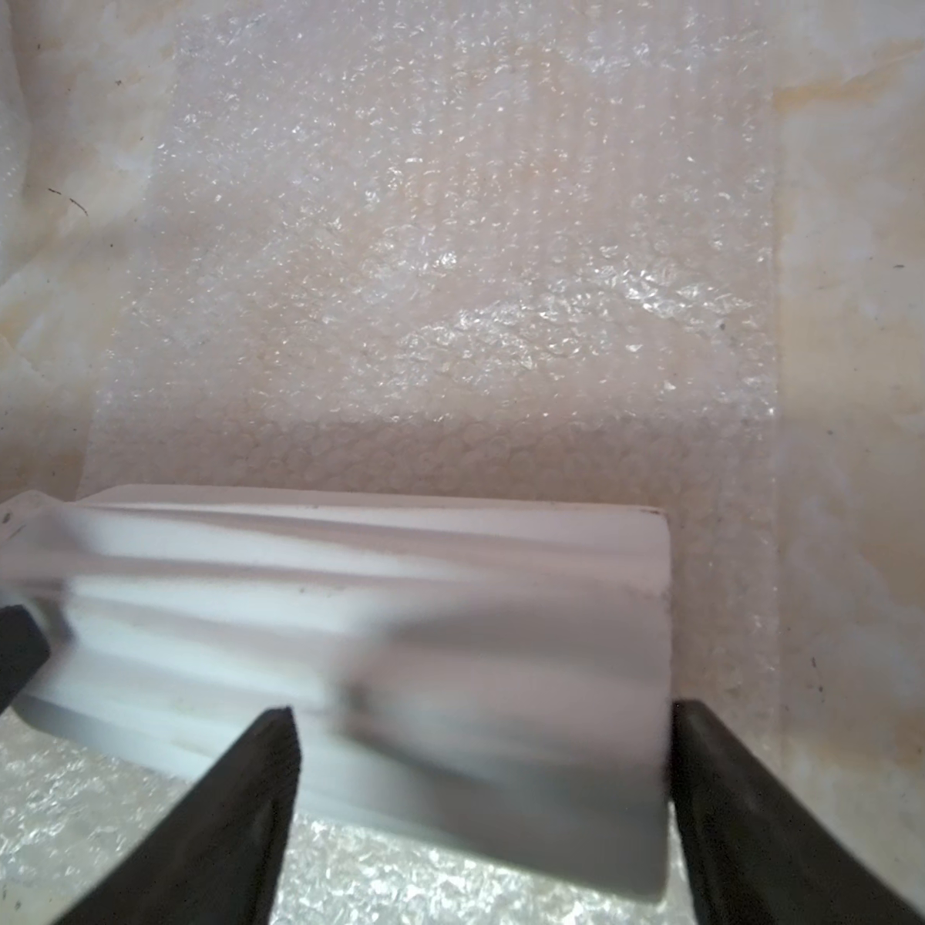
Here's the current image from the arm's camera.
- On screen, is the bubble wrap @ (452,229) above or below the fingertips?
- above
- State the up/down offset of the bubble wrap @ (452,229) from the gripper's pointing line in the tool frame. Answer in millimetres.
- up: 69 mm
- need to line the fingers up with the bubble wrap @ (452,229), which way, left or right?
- left
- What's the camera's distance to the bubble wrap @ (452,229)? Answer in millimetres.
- 224 mm
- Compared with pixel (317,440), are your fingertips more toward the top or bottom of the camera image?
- bottom
